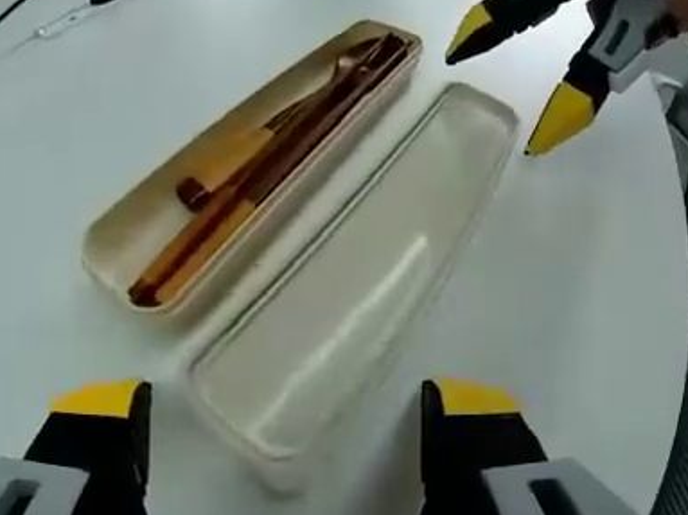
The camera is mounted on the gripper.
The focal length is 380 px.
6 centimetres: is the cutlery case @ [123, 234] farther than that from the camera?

yes

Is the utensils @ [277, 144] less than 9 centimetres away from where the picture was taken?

no

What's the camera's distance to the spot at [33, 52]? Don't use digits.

twenty-three centimetres

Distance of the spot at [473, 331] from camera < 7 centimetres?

no

